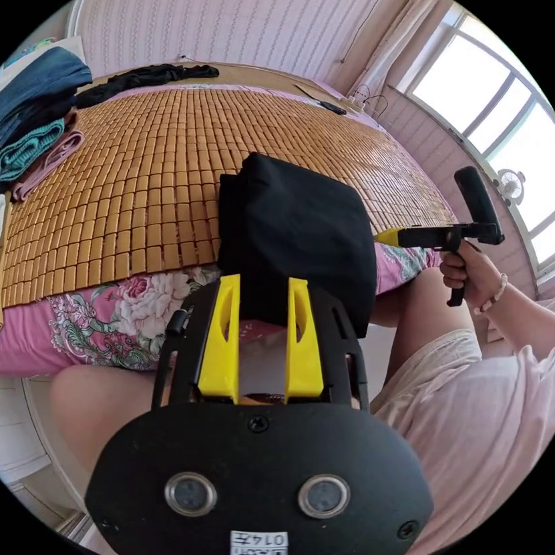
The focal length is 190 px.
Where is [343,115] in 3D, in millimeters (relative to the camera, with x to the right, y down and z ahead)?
(386, -895, 784)

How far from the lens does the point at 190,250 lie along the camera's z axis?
0.24 m

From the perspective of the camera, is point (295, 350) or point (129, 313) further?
point (129, 313)

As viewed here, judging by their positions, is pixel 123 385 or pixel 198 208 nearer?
pixel 123 385

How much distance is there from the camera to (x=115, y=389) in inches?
6.83

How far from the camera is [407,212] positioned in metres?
0.51

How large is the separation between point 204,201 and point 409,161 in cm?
120.4

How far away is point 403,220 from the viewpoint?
46.7 centimetres

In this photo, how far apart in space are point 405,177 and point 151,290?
0.97 meters

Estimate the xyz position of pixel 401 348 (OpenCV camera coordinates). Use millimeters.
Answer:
(257, 144, 324)

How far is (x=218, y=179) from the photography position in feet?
1.00

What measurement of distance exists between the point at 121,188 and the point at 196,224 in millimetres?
166

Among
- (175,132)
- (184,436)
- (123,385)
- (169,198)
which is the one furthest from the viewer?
(175,132)

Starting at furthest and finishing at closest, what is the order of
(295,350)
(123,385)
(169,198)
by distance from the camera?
(169,198)
(123,385)
(295,350)

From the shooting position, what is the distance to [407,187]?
0.61 meters

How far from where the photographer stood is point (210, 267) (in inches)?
9.69

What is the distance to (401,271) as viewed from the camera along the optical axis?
39.6cm

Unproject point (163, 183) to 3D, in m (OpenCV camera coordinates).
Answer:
(-0.195, -0.164, 0.264)

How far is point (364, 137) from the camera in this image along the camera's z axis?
708mm

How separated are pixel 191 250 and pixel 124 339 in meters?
0.15

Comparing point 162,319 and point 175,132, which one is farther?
point 175,132

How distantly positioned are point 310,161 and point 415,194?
20.66 inches

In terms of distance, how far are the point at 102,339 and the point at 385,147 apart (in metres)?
1.24
